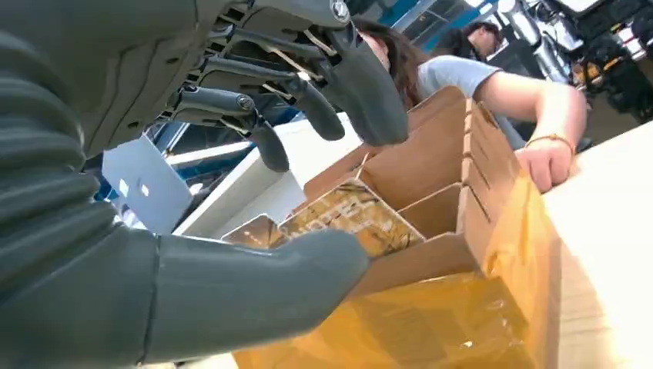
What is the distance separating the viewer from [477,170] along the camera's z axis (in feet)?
0.52

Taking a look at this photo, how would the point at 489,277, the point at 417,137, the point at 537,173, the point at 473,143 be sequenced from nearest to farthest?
the point at 489,277
the point at 473,143
the point at 417,137
the point at 537,173

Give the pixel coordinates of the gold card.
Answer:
[350, 219]

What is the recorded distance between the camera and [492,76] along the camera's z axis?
0.54 metres

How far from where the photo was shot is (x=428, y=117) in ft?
0.81

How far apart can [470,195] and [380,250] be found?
4.5 centimetres

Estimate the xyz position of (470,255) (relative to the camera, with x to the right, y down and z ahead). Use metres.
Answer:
(0.050, 0.024, 0.120)

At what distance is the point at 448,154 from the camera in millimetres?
242

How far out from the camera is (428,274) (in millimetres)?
132

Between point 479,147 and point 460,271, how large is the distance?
7.9cm

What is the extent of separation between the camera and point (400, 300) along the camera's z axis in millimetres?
142

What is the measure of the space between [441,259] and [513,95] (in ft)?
1.60

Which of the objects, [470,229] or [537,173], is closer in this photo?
[470,229]

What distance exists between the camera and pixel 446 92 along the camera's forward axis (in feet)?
0.78

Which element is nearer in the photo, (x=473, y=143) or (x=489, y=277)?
(x=489, y=277)

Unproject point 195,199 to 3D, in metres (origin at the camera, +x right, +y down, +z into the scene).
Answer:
(-0.245, 0.016, 0.585)

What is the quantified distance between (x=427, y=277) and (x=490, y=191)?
0.06 m

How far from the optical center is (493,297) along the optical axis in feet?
0.41
